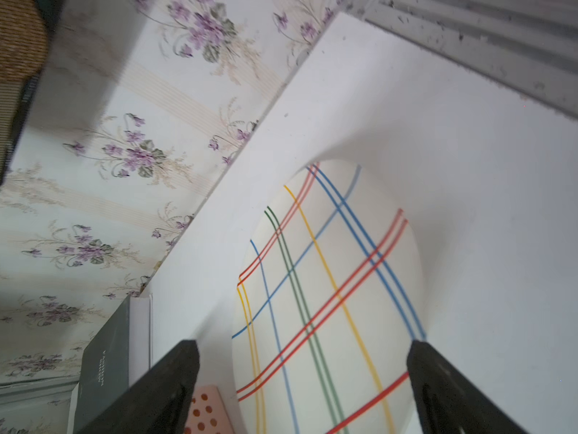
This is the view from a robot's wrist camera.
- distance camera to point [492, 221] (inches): 6.6
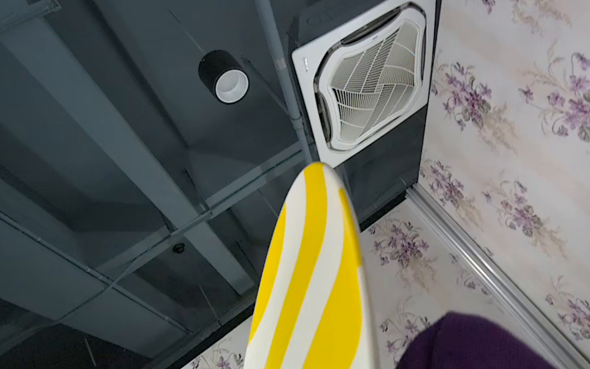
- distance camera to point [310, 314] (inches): 6.0
